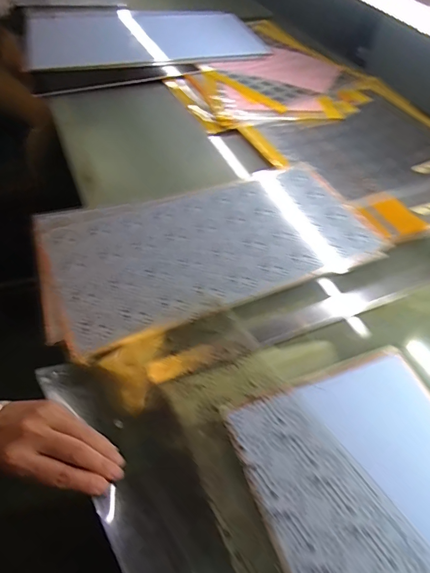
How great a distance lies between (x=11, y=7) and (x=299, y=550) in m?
1.649

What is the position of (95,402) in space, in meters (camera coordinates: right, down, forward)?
(-0.129, 0.126, 0.424)

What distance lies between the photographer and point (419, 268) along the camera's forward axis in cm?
61.5

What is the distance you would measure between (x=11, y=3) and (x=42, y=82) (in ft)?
1.992

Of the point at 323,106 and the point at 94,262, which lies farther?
the point at 323,106

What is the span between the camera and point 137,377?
0.453 meters

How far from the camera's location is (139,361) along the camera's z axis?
466 millimetres

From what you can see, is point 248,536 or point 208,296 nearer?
point 248,536

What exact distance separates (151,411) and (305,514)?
0.185 metres

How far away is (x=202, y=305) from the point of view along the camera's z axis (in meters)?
0.529

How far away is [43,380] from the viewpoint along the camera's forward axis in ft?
1.386

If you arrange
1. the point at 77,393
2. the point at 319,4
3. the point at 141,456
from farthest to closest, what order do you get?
1. the point at 319,4
2. the point at 77,393
3. the point at 141,456

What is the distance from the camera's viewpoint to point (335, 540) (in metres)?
0.366

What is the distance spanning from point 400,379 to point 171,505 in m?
0.292

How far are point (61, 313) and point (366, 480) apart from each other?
404mm

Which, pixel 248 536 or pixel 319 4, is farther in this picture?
pixel 319 4

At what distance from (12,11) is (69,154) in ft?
3.142

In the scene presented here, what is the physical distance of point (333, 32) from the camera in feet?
7.188

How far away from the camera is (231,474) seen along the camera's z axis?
396mm

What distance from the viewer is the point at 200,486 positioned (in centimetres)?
38.1

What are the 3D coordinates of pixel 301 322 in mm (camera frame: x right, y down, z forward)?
(116, 48, 524)

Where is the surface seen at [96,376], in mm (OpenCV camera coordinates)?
(-134, 102, 445)

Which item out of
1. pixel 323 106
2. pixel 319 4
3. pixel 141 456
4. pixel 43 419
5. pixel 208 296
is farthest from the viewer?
pixel 319 4
